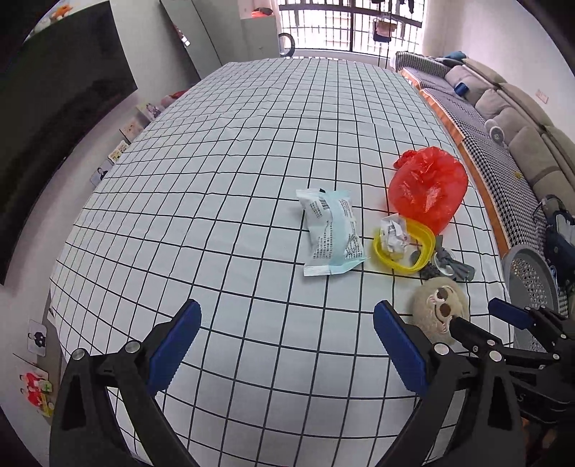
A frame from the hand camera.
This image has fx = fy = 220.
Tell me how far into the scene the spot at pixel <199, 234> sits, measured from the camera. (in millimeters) 281 mm.
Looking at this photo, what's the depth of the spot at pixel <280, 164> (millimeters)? 341 mm.
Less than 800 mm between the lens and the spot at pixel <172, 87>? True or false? False.
